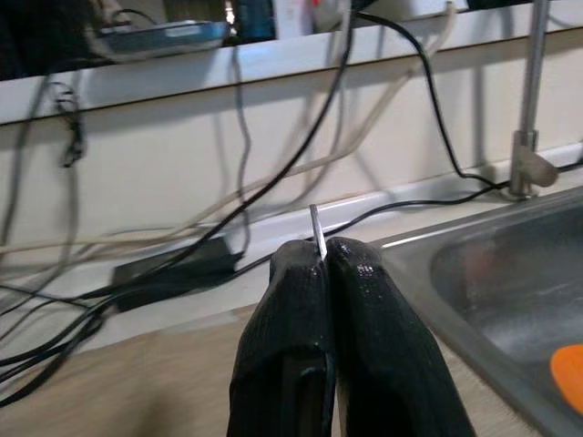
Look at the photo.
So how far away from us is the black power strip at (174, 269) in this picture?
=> Somewhere near 384 mm.
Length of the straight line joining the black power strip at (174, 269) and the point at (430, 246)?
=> The distance is about 285 mm.
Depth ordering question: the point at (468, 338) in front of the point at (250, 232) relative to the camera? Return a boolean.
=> true
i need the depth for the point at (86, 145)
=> About 379 mm from the camera.
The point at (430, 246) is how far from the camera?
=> Maybe 417 mm.
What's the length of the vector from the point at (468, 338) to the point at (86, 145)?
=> Just about 403 mm.
